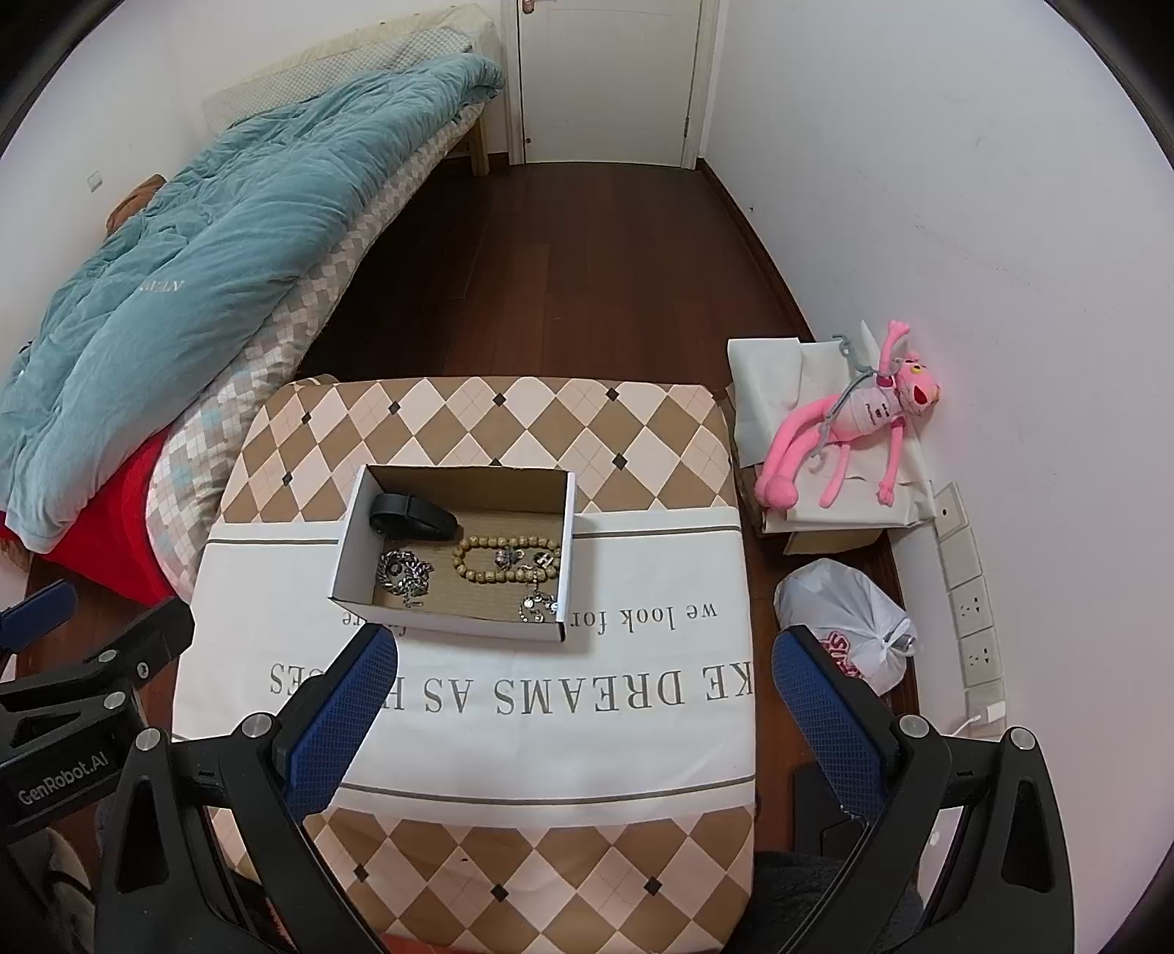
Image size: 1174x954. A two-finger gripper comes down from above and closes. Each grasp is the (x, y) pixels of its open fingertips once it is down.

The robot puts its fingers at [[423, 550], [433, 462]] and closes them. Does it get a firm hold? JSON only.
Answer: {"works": true}

